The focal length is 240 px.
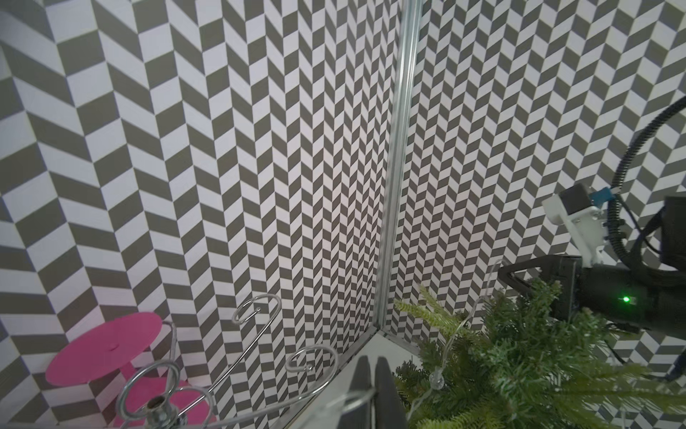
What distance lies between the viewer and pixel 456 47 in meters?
0.485

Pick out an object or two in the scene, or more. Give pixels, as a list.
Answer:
- bulb (435,381)
- wire stand (243,355)

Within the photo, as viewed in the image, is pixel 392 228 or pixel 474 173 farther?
pixel 392 228

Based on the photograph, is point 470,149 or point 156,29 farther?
point 470,149

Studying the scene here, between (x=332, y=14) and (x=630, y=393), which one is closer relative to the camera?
(x=630, y=393)

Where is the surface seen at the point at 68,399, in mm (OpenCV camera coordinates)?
(-286, 171, 242)

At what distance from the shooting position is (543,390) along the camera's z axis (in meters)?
0.221

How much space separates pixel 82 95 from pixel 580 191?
48.6 cm

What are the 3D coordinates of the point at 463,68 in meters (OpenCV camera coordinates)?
(0.232, -0.286, 0.488)

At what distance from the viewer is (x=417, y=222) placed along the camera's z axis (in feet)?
2.075

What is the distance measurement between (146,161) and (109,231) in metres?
0.072

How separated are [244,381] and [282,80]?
1.452 ft

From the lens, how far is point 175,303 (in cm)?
29.2

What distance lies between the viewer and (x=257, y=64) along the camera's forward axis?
0.298m

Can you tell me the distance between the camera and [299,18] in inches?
12.72

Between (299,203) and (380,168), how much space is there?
263 millimetres

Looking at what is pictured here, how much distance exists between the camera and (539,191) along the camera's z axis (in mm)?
466

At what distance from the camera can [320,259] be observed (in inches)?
19.10
